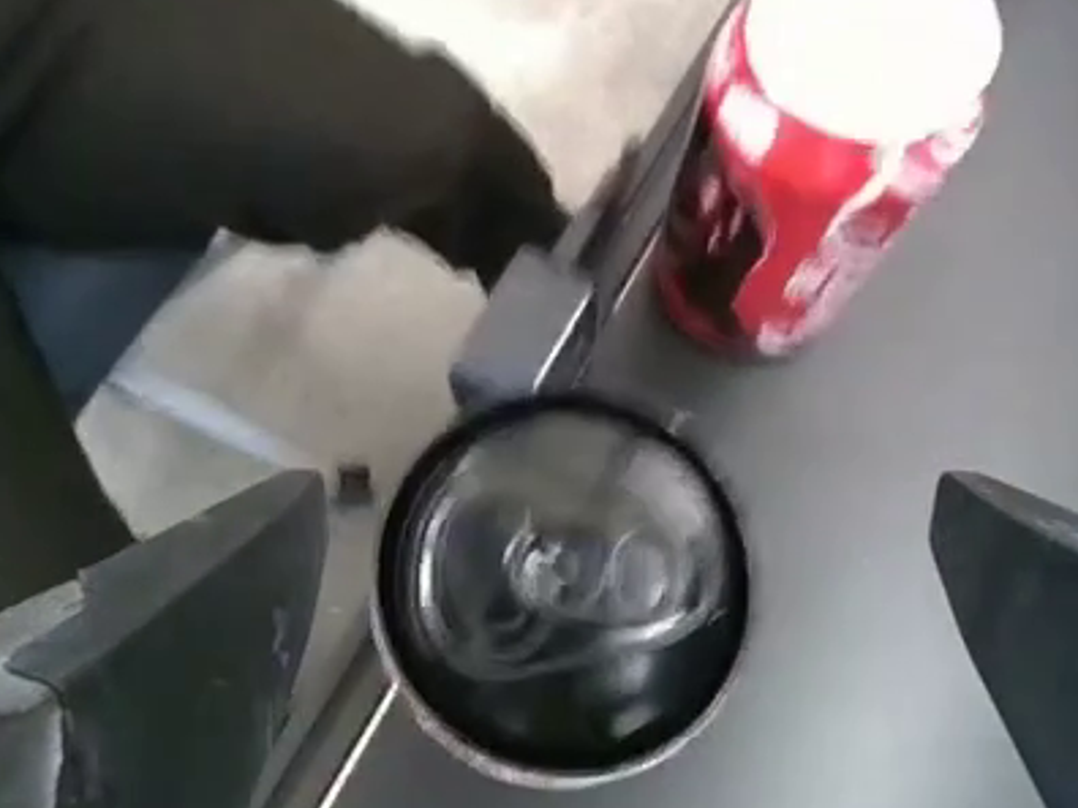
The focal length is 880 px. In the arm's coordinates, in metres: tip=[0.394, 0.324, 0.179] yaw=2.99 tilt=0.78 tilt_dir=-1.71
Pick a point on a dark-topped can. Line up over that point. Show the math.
Dark-topped can: pixel (562, 580)
Where the gripper would land: (619, 541)
Error right in the image ≈ -0.008 m
Error up in the image ≈ -0.005 m
Image right, in the arm's axes = (cos(yaw), sin(yaw)) = (cos(2.99), sin(2.99)) = (-0.989, 0.151)
Image up, in the arm's axes = (-sin(yaw), cos(yaw)) = (-0.151, -0.989)
Move = error right × image right + error up × image up = -0.008 × (-0.989, 0.151) + (-0.005) × (-0.151, -0.989) = (0.009, 0.004) m
Target = tip + move = (0.394, 0.324) + (0.009, 0.004) = (0.403, 0.328) m
Length of the move = √(0.009² + 0.004²) = 0.010 m
Lined up before moving (within 0.02 m)? 0.010 < 0.02, so yes
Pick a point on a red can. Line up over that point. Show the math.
Red can: pixel (820, 140)
Where the gripper would land: (619, 541)
Error right in the image ≈ 0.049 m
Error up in the image ≈ 0.095 m
Image right, in the arm's axes = (cos(yaw), sin(yaw)) = (cos(2.99), sin(2.99)) = (-0.989, 0.151)
Image up, in the arm's axes = (-sin(yaw), cos(yaw)) = (-0.151, -0.989)
Move = error right × image right + error up × image up = 0.049 × (-0.989, 0.151) + 0.095 × (-0.151, -0.989) = (-0.063, -0.087) m
Target = tip + move = (0.394, 0.324) + (-0.063, -0.087) = (0.331, 0.237) m
Length of the move = √((-0.063)² + (-0.087)²) = 0.107 m
Lined up before moving (within 0.02 m)? 0.107 ≥ 0.02, so no
